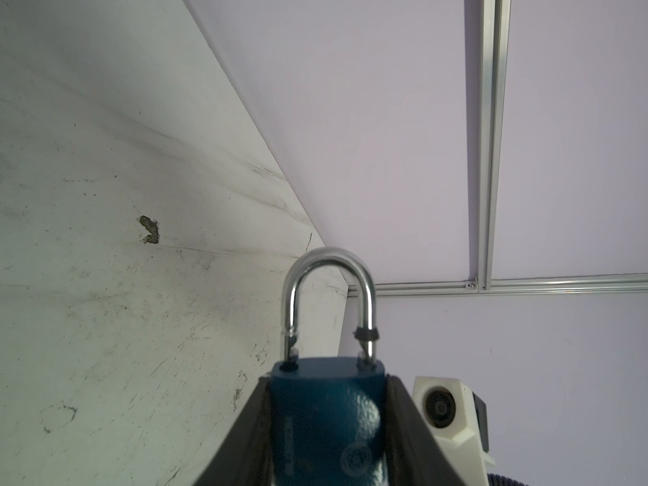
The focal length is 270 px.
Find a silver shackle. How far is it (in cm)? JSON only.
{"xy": [365, 331], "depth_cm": 8.9}
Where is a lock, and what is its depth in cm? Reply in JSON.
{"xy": [327, 393], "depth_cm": 8.3}
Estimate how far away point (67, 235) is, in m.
0.240
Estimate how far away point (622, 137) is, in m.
0.415
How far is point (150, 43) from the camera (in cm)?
32.9
